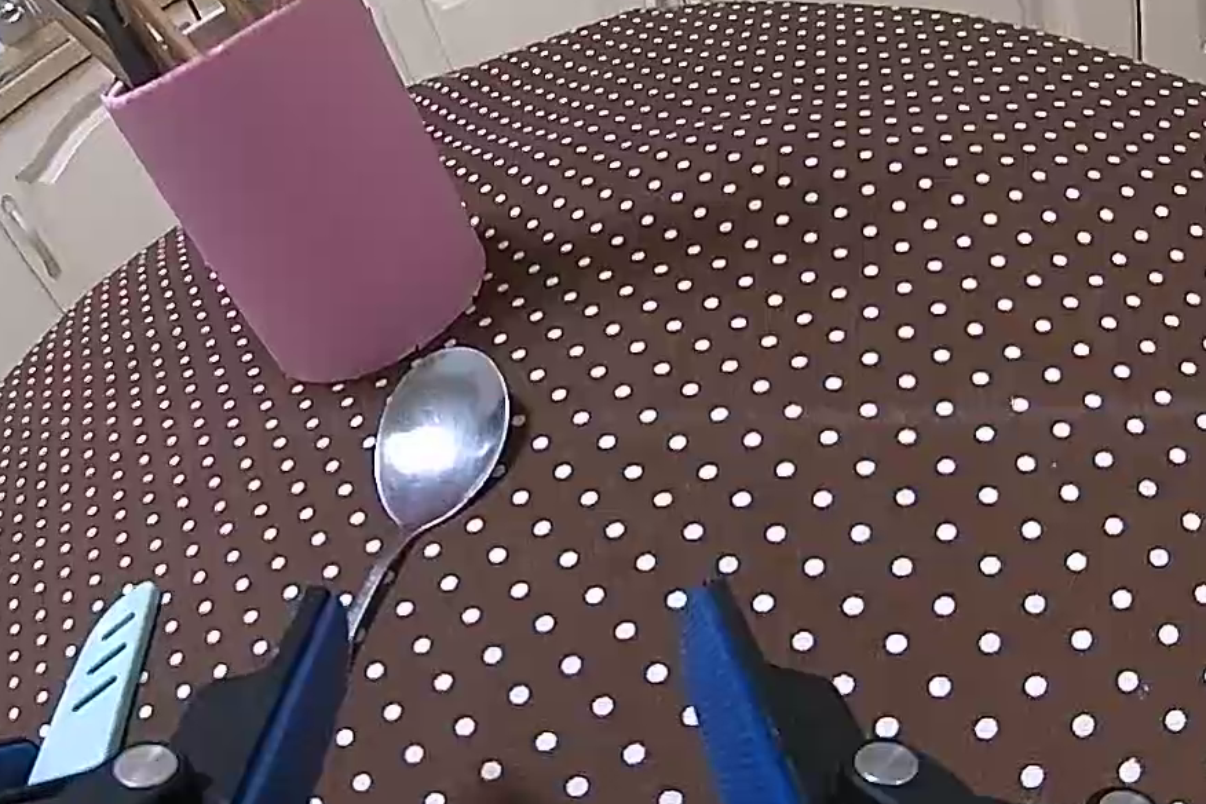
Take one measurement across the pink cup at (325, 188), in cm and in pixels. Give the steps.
Real span ≈ 7.4 cm
Edge pixels: (202, 255), (427, 134)
Span in the image = √((427 − 202)² + (255 − 134)²) = 255 px
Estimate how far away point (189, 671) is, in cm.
18.8
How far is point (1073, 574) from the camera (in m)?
0.127
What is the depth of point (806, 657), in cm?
13.9
